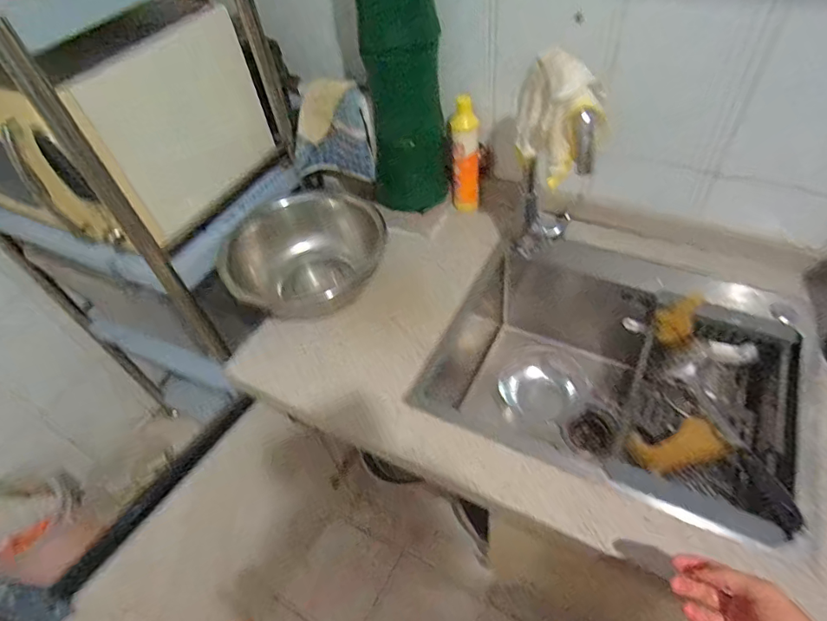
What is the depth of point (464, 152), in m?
0.947
